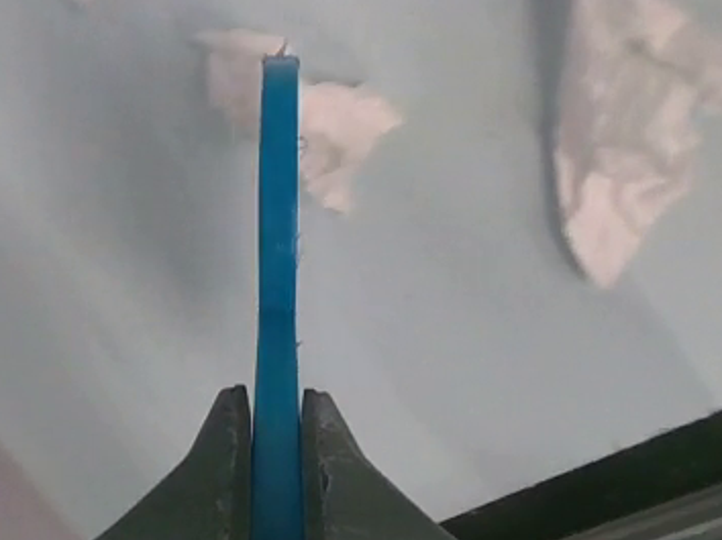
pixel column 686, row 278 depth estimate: 273 millimetres.
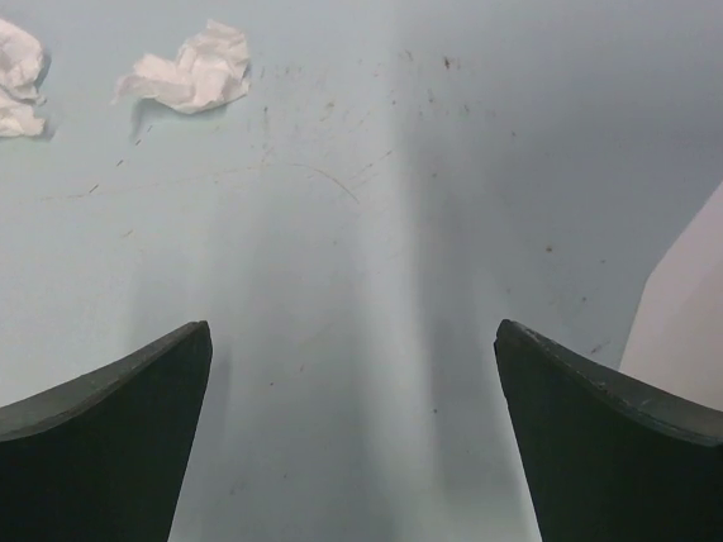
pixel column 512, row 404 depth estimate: 134 millimetres.
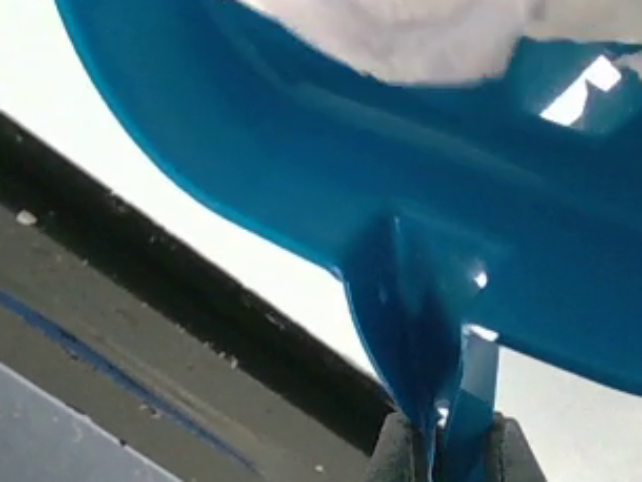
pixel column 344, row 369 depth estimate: 270 millimetres.
